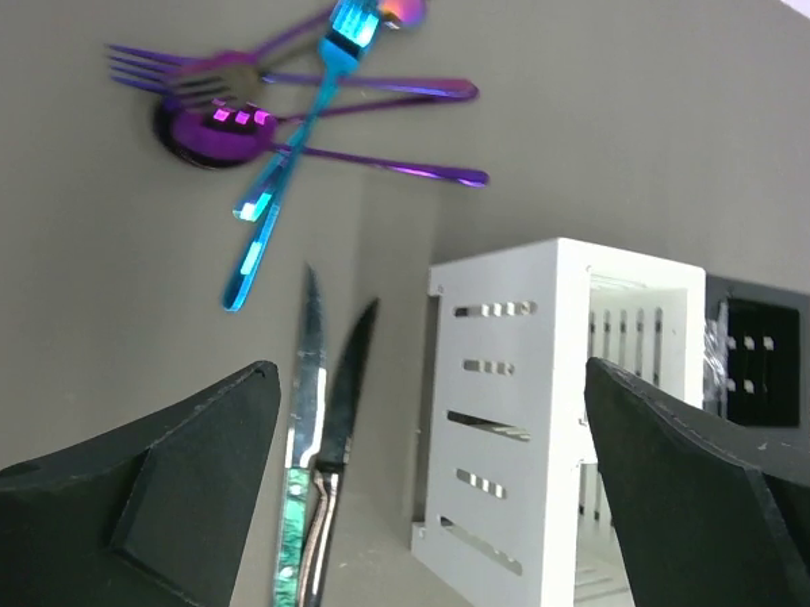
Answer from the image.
- How far ahead of the fingertips is the blue fork at pixel (348, 39), measured along the gripper's pointing direction? Reply in plain English.
- The axial distance from the jaws to the blue fork at pixel (348, 39) is 24.2 centimetres.
- Are you pointing at the blue fork at pixel (348, 39) closely enough that the miss is under 3 centimetres? Return a boolean.
- false
- So is the white slotted caddy at pixel (517, 531) left of the fingers, or right of them? Reply in plain English.
- Relative to the gripper, the white slotted caddy at pixel (517, 531) is on the right.
